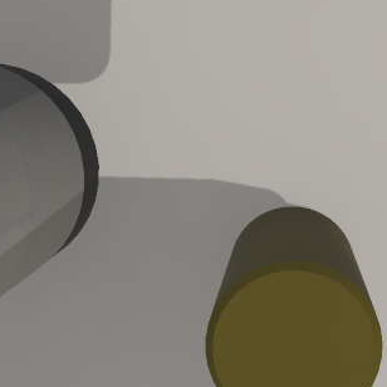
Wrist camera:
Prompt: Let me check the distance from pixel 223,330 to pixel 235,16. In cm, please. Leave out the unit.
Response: 8.3

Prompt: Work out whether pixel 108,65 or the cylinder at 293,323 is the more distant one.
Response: pixel 108,65

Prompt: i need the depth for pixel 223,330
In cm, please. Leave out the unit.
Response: 13.7

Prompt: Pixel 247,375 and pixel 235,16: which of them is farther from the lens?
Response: pixel 235,16

